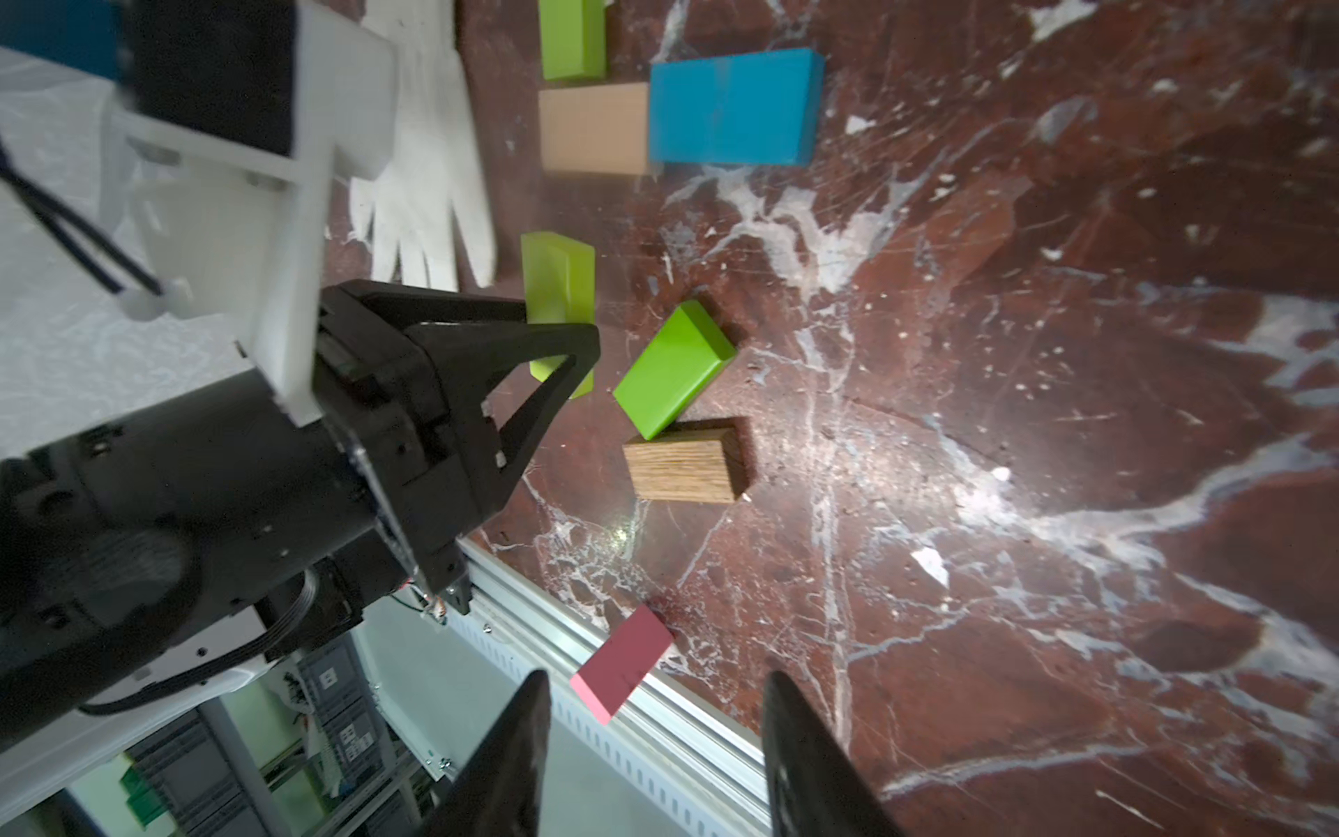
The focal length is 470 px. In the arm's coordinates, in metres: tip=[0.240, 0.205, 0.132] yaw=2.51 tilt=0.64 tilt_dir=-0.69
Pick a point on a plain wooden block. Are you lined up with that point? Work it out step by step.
Plain wooden block: pixel (685, 466)
Going straight down, the gripper lands at: (848, 444)
Offset right in the picture ≈ -0.066 m
Offset up in the picture ≈ -0.025 m
Picture right, in the arm's axes = (cos(yaw), sin(yaw)) = (cos(2.51), sin(2.51)) = (-0.807, 0.590)
Picture up, in the arm's axes = (-sin(yaw), cos(yaw)) = (-0.590, -0.807)
Move = offset right × picture right + offset up × picture up = -0.066 × (-0.807, 0.590) + (-0.025) × (-0.590, -0.807) = (0.068, -0.019) m
New position = tip + move = (0.240, 0.205) + (0.068, -0.019) = (0.308, 0.186) m
Length of the move = √(0.068² + (-0.019)²) = 0.071 m
Lined up (within 0.02 m)? 0.071 ≥ 0.02, so no
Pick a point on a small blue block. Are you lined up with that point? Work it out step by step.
Small blue block: pixel (732, 109)
Going straight down, the gripper lands at: (848, 444)
Offset right in the picture ≈ -0.052 m
Offset up in the picture ≈ 0.110 m
Picture right, in the arm's axes = (cos(yaw), sin(yaw)) = (cos(2.51), sin(2.51)) = (-0.807, 0.590)
Picture up, in the arm's axes = (-sin(yaw), cos(yaw)) = (-0.590, -0.807)
Move = offset right × picture right + offset up × picture up = -0.052 × (-0.807, 0.590) + 0.110 × (-0.590, -0.807) = (-0.023, -0.119) m
New position = tip + move = (0.240, 0.205) + (-0.023, -0.119) = (0.217, 0.086) m
Length of the move = √((-0.023)² + (-0.119)²) = 0.121 m
Lined up (within 0.02 m)? 0.121 ≥ 0.02, so no
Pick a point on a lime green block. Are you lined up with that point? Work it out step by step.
Lime green block: pixel (569, 33)
Going straight down, the gripper lands at: (848, 444)
Offset right in the picture ≈ -0.128 m
Offset up in the picture ≈ 0.139 m
Picture right, in the arm's axes = (cos(yaw), sin(yaw)) = (cos(2.51), sin(2.51)) = (-0.807, 0.590)
Picture up, in the arm's axes = (-sin(yaw), cos(yaw)) = (-0.590, -0.807)
Move = offset right × picture right + offset up × picture up = -0.128 × (-0.807, 0.590) + 0.139 × (-0.590, -0.807) = (0.021, -0.188) m
New position = tip + move = (0.240, 0.205) + (0.021, -0.188) = (0.261, 0.017) m
Length of the move = √(0.021² + (-0.188)²) = 0.189 m
Lined up (within 0.02 m)? 0.189 ≥ 0.02, so no
